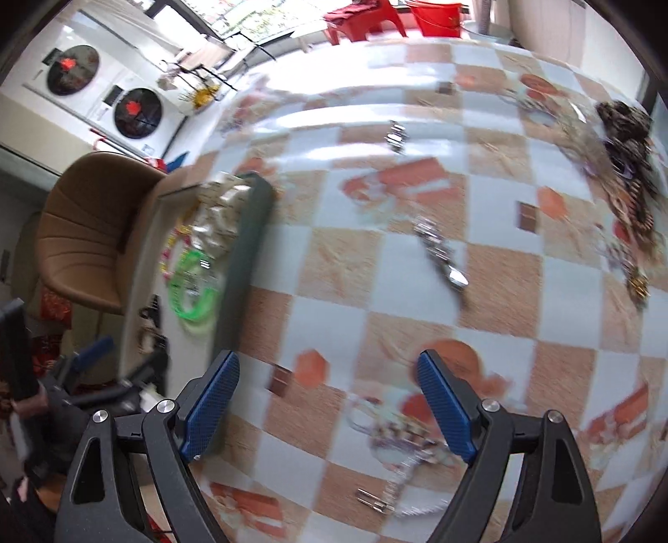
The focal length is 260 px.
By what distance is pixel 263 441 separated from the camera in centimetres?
20.0

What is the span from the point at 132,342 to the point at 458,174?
45.3 cm

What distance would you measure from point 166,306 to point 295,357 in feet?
0.67

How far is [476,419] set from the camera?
65 millimetres

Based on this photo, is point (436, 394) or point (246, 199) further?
point (246, 199)

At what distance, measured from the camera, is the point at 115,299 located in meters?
0.62

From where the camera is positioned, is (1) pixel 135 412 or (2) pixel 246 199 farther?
(2) pixel 246 199

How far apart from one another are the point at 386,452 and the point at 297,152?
0.30 metres

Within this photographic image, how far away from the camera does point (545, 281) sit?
0.462 feet

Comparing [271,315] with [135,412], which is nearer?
[135,412]

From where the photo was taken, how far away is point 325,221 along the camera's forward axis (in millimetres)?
226

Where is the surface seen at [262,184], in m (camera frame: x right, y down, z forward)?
(-0.064, -0.101, 0.237)

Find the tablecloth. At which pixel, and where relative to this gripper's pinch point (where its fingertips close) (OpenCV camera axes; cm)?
(418,293), offset (6.5, -3.1, 5.1)

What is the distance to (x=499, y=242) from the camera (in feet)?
0.53

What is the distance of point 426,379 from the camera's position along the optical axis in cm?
10.4

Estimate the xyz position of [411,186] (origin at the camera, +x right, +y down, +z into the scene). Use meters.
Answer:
(0.072, -0.084, 0.201)

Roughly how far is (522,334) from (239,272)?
23.9 centimetres

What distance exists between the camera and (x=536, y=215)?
0.496 ft
